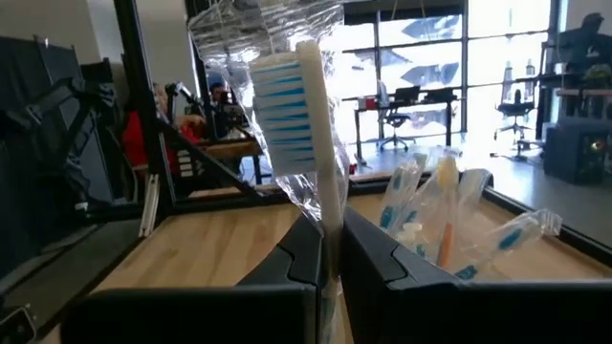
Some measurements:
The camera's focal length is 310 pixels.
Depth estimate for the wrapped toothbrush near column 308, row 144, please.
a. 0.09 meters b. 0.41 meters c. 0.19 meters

a

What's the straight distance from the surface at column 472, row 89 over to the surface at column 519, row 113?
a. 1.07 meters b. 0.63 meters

b

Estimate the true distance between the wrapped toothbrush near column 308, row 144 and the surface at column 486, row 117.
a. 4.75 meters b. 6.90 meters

a

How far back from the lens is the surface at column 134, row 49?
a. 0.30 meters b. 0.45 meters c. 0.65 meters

c

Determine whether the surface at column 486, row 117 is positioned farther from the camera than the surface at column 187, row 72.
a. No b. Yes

b

